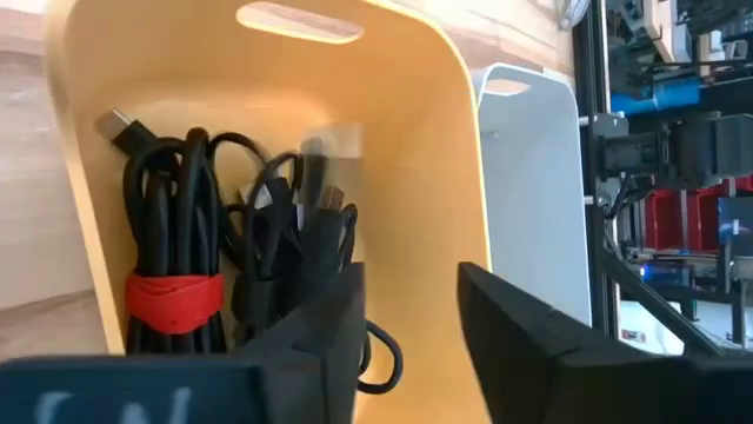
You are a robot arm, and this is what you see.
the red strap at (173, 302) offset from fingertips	8 cm left, 1 cm down and 1 cm forward
